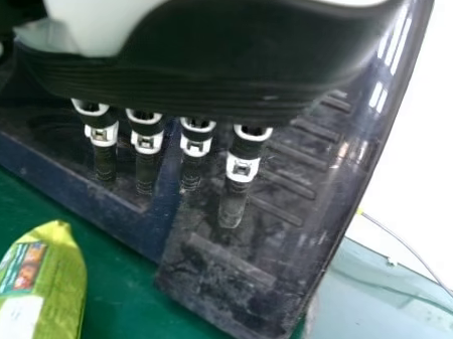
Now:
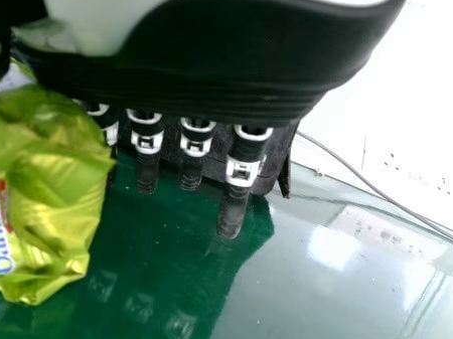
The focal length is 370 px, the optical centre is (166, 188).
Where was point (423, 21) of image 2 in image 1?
out of view
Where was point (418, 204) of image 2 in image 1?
out of view
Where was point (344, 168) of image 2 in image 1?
[417, 258]
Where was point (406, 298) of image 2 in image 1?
out of view
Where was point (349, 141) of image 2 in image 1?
[425, 231]
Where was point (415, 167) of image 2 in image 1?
out of view
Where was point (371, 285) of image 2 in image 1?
out of view
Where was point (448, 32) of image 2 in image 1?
out of view
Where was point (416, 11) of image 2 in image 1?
out of view
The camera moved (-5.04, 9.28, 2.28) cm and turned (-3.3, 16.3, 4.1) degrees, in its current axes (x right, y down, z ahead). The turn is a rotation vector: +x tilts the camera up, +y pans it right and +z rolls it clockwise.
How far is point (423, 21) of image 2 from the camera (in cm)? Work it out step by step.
Same point in image 1: out of view, so can't triangulate
Estimated depth ≈ 49.5 cm
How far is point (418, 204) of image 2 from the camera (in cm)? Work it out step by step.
Same point in image 1: out of view, so can't triangulate
Estimated depth ≈ 57.1 cm
